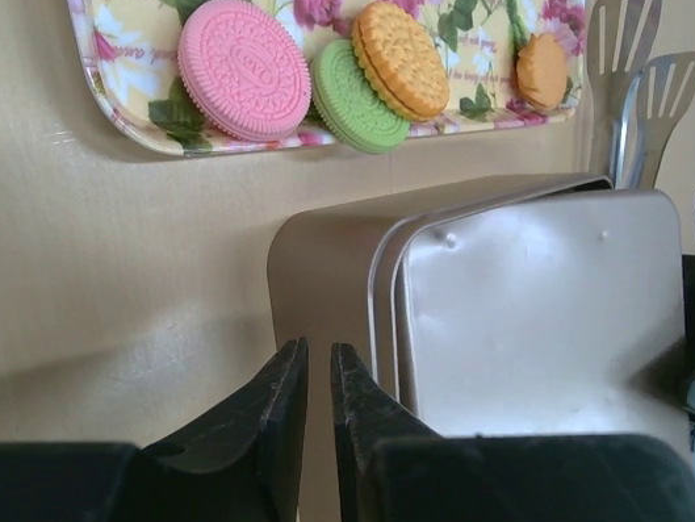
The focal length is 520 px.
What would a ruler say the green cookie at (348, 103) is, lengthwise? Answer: about 1.6 inches
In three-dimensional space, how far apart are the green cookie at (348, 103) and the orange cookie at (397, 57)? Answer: about 1.1 inches
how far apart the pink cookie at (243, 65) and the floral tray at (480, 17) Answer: about 6.2 inches
